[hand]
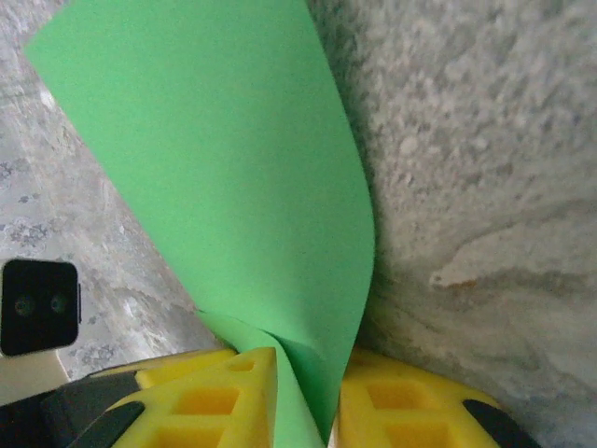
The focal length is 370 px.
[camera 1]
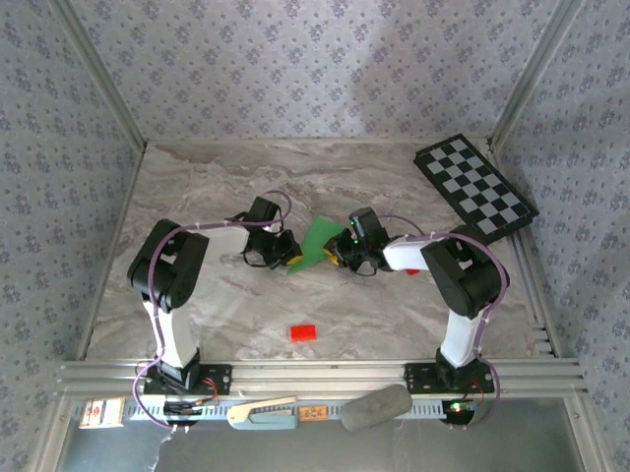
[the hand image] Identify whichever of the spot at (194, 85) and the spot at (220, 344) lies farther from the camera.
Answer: the spot at (220, 344)
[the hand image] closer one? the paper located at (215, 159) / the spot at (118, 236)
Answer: the paper located at (215, 159)
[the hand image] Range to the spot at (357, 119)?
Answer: around 6.0 cm
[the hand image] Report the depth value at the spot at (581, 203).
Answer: around 4.2 cm
